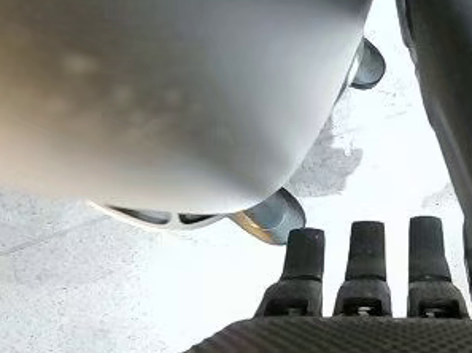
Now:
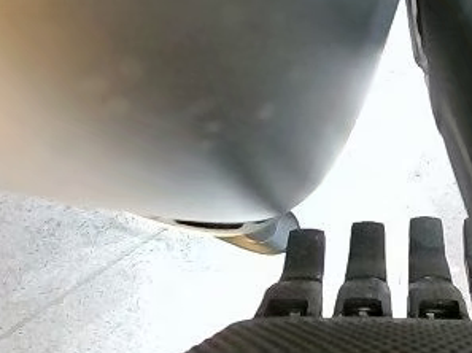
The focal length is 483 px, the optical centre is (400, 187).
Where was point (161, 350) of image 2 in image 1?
[141, 308]
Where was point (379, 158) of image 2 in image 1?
[399, 177]
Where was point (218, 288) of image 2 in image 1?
[212, 263]
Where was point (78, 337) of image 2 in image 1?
[70, 274]
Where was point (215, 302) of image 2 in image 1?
[205, 276]
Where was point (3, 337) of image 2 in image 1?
[4, 255]
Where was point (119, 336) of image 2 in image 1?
[107, 283]
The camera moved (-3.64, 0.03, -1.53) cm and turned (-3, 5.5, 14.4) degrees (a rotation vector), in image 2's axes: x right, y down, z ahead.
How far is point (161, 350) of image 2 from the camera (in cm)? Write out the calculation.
Match in image 1: (141, 308)
Lens distortion: small
Corrected for the turn = (141, 308) rotated by (3, -5.5, -14.4) degrees = (121, 356)
Shift in x = 121 - 161 = -40 px
Pixels from centre = 121 - 400 = -279 px
Depth = (focal length · move right - pixels from centre · move ahead) / shift = (483 · (-3.64) - (-279) · (-1.53)) / (-40) = (-1758.12 - 426.87) / (-40) = -2184.99 / (-40) = 54.6 cm
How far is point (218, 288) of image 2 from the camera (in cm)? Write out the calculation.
Match in image 1: (212, 263)
Lens distortion: small
Corrected for the turn = (212, 263) rotated by (3, -5.5, -14.4) degrees = (182, 292)
Shift in x = 182 - 218 = -36 px
Pixels from centre = 182 - 400 = -218 px
Depth = (focal length · move right - pixels from centre · move ahead) / shift = (483 · (-3.64) - (-218) · (-1.53)) / (-36) = (-1758.12 - 333.54) / (-36) = -2091.66 / (-36) = 58.1 cm
